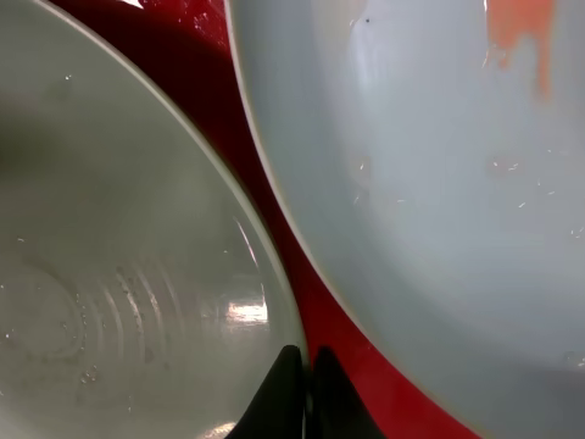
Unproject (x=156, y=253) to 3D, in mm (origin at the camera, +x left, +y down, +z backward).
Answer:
(36, 9, -107)

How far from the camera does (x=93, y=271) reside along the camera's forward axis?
0.116 m

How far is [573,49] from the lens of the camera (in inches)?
2.77

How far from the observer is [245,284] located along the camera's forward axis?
4.00 inches

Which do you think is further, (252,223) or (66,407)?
(66,407)

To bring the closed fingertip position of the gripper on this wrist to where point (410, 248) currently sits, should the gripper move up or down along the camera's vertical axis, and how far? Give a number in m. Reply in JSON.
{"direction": "up", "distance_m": 0.028}

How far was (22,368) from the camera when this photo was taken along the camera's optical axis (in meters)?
0.139

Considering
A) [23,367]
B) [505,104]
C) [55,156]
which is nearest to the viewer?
[505,104]

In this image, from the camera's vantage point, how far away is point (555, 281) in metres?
0.082

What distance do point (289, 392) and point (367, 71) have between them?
0.063 meters

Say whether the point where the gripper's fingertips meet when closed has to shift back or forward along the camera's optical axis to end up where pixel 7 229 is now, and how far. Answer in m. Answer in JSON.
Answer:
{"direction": "forward", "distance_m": 0.025}

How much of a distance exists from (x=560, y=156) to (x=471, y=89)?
2.2 cm

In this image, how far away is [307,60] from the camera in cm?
8.0

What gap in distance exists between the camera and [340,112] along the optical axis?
0.082m

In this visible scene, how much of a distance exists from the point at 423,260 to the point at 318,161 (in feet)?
0.105

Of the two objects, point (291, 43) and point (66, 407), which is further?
point (66, 407)

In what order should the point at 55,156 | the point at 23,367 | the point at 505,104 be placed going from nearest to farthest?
1. the point at 505,104
2. the point at 55,156
3. the point at 23,367

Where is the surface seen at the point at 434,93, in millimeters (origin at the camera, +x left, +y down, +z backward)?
(-28, -25, -77)

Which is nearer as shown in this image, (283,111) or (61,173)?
(283,111)

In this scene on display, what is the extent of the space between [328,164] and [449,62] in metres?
0.031

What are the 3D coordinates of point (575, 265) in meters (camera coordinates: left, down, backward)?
(-0.060, 0.010, -0.080)

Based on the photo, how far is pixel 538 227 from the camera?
3.15 inches

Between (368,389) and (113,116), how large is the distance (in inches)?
3.80

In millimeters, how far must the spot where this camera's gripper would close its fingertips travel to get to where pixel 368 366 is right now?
21

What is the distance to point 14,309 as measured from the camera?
0.131 metres

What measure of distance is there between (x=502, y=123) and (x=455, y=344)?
50 millimetres

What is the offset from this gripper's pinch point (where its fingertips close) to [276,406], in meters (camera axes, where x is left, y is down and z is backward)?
(0.006, -0.004, 0.031)
